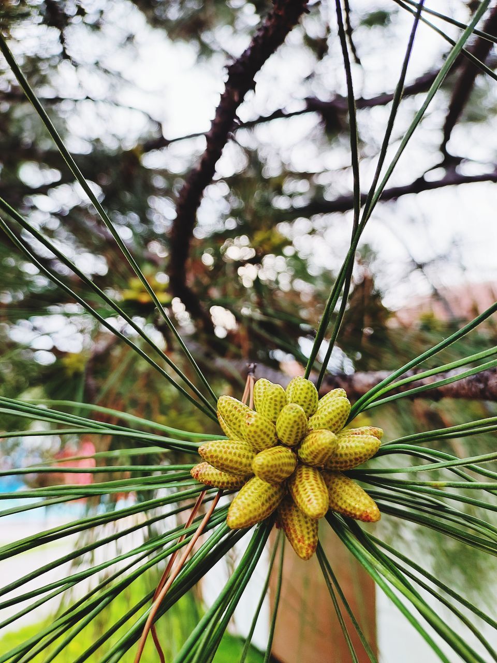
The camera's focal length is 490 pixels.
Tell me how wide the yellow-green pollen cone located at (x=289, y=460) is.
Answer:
Approx. 5.0 centimetres
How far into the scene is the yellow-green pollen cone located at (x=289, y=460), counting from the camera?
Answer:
Approx. 13.0 centimetres
